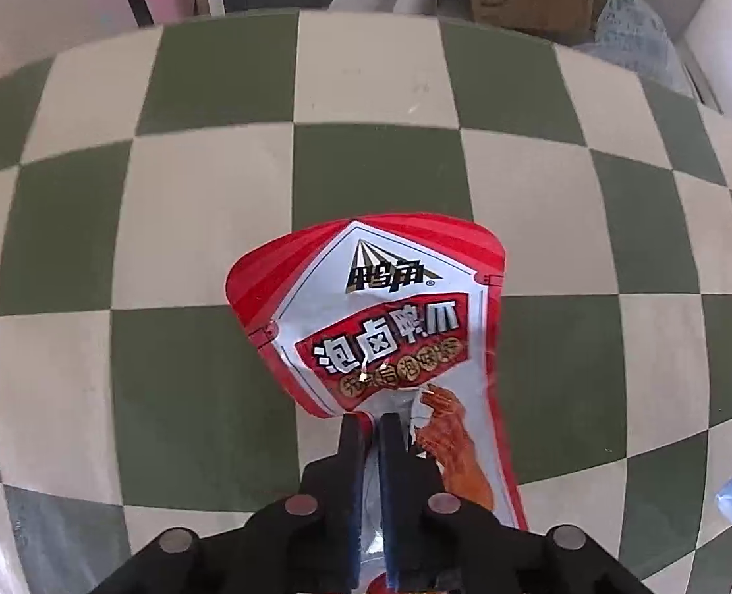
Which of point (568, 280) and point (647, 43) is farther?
point (647, 43)

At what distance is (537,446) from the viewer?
173mm

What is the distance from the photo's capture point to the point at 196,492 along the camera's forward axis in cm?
15.0

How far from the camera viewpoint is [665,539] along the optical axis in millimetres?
172

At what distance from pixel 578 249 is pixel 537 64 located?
13.5 centimetres

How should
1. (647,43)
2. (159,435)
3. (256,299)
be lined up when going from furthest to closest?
1. (647,43)
2. (159,435)
3. (256,299)

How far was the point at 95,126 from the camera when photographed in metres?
0.176

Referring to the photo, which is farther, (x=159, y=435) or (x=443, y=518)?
(x=159, y=435)

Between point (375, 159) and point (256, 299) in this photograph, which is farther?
point (375, 159)

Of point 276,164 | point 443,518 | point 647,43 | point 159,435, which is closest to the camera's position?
point 443,518

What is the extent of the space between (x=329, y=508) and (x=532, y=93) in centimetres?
25.0

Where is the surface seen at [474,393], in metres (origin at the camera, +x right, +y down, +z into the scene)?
(0.036, 0.032, 0.129)

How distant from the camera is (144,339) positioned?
0.160 meters

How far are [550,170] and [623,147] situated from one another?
3.09 inches

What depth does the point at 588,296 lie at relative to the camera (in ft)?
0.633

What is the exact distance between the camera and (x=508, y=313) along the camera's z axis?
0.184 m

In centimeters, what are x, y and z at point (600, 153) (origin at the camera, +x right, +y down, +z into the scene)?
(14.9, -9.4, 21.5)

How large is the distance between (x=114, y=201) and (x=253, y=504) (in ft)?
0.522

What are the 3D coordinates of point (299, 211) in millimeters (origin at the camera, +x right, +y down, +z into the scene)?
(-30, -39, 181)

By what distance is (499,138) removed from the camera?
0.204 m

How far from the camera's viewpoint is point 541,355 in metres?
0.182

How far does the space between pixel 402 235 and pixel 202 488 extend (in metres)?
0.134

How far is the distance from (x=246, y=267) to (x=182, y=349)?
0.226 ft
